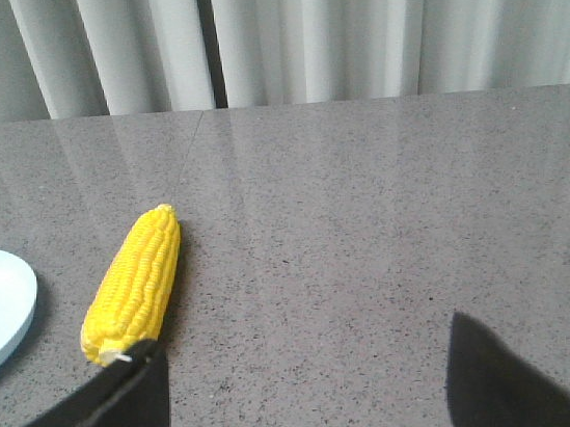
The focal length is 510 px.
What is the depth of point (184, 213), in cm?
51.8
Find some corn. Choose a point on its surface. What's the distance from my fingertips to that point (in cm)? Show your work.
Where the fingertips would meet: pixel (314, 372), depth ≈ 11.7 cm
Corn: pixel (135, 283), depth ≈ 36.3 cm
Forward = object depth - fingertip depth = 36.3 - 11.7 = 24.6 cm
Right of the fingertips ≈ -12.0 cm
Down from the fingertips ≈ 0.4 cm
Distance = sqrt(forward^2 + right^2 + down^2) = sqrt(24.6^2 + (-12.0)^2 + 0.4^2) = 27.4 cm
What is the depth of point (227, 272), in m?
0.44
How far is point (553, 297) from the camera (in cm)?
39.0
